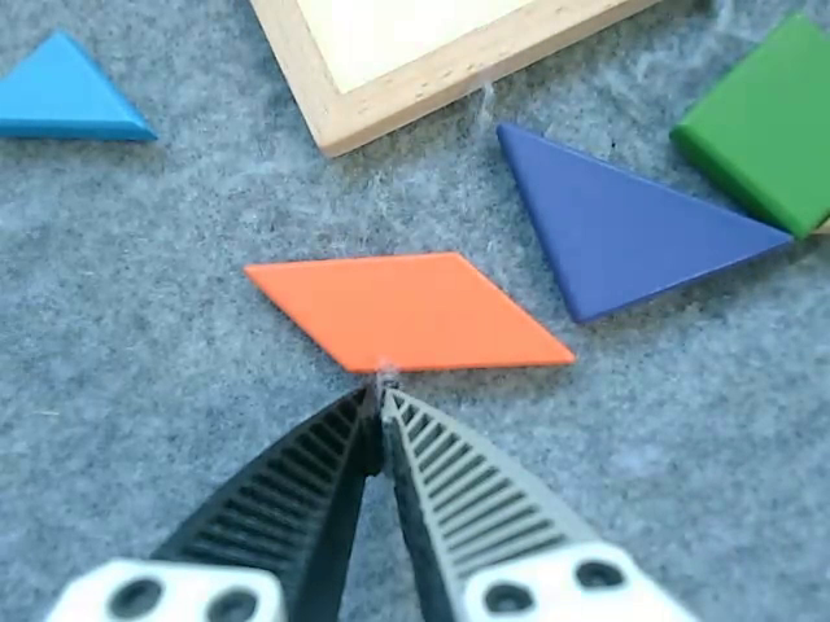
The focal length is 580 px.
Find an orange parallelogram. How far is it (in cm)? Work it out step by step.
Position in the image: (409, 311)
Opposite edges: (407, 255), (412, 371)
Size in pixels = sqrt((412 - 407)^2 + (371 - 255)^2) = 116 px
Real size ≈ 2.5 cm
Distance = focal length * real size / size in pixels = 580 * 2.5 / 116 = 12.5 cm
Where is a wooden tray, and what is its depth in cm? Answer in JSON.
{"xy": [428, 80], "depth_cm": 12.8}
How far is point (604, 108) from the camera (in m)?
0.134
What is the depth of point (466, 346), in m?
0.124
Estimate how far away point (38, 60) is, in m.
0.138
